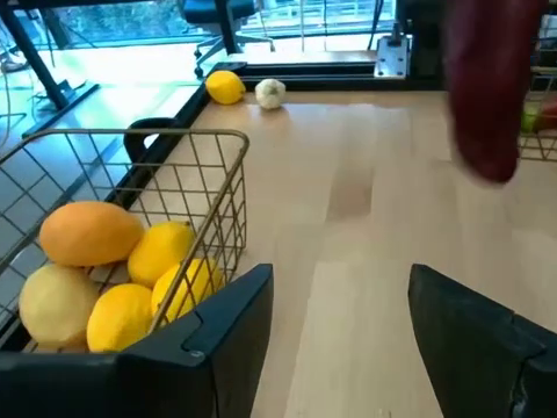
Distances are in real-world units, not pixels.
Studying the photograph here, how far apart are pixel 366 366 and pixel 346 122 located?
1.175 feet

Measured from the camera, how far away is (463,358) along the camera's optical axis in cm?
7.1

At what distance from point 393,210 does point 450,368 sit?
1.079ft

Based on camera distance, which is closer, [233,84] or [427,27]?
[427,27]

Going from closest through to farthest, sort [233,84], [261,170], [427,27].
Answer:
[261,170] → [427,27] → [233,84]

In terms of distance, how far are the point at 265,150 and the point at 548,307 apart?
366 millimetres

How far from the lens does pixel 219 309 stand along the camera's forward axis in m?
0.07

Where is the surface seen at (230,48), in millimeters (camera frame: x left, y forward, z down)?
(275, 2227, -938)

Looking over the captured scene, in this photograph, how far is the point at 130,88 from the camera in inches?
113.67

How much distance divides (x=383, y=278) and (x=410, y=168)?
16.6 centimetres

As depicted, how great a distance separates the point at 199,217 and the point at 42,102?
3.07 meters

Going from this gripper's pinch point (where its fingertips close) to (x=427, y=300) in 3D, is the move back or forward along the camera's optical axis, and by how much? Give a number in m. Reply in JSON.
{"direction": "back", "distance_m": 0.019}

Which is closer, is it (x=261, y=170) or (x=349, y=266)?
(x=349, y=266)

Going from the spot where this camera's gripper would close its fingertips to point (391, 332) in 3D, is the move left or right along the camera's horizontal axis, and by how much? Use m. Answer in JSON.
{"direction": "right", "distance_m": 0.072}

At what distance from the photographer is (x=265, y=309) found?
0.290 ft

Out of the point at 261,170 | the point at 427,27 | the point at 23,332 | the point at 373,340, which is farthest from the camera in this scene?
the point at 427,27

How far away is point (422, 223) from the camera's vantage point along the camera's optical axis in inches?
14.70

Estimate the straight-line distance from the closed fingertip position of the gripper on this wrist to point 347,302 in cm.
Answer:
22.4

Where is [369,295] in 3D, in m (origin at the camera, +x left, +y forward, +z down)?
(-0.080, 0.321, 0.075)

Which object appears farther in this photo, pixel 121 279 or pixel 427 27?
pixel 427 27

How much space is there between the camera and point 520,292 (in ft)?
0.98

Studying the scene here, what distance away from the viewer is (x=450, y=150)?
1.487 ft

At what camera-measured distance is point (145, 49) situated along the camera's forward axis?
3.51 meters

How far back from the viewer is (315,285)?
0.34 metres

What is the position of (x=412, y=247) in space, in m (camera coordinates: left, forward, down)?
(-0.130, 0.353, 0.038)

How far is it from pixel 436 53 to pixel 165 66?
9.752ft

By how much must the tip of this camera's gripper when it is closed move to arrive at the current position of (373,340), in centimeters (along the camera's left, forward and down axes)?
(-5.6, 18.3, 8.4)
